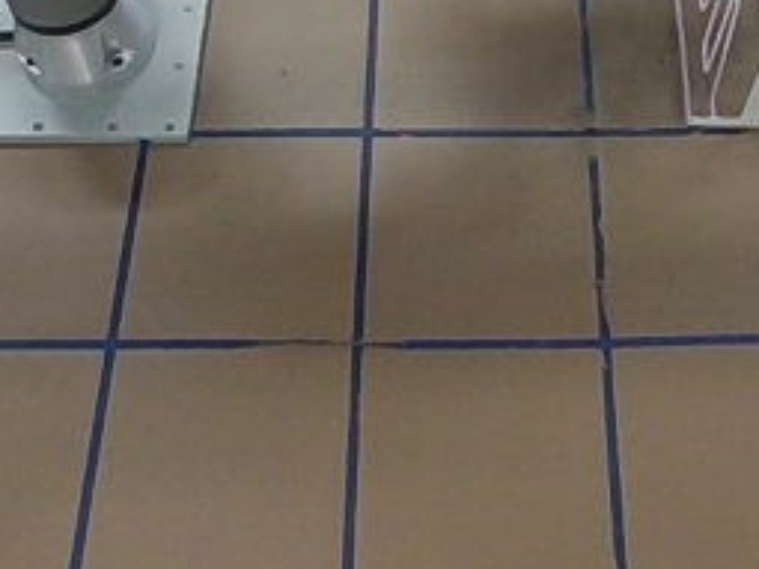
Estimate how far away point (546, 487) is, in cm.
99.4
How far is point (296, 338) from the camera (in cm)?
106.5
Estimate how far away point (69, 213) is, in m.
1.137
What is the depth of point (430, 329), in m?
1.067
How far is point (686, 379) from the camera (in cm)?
104.2
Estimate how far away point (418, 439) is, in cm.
101.6
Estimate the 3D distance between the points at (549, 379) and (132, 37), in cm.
57.2
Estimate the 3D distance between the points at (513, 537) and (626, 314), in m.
0.241
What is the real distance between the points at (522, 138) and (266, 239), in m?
0.290
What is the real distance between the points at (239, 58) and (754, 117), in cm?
56.9
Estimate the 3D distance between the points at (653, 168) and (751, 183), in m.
0.103
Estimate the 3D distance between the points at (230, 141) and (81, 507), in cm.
39.9
